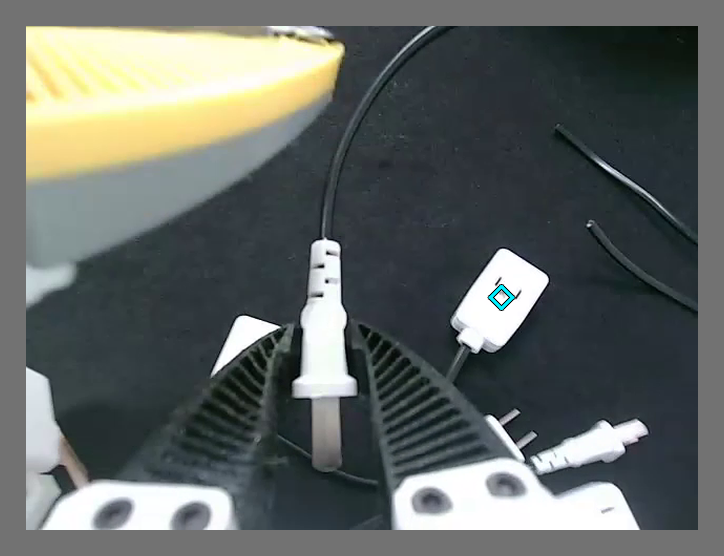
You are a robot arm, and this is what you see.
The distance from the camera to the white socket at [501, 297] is 0.24 meters.
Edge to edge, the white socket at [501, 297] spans 0.03 meters.
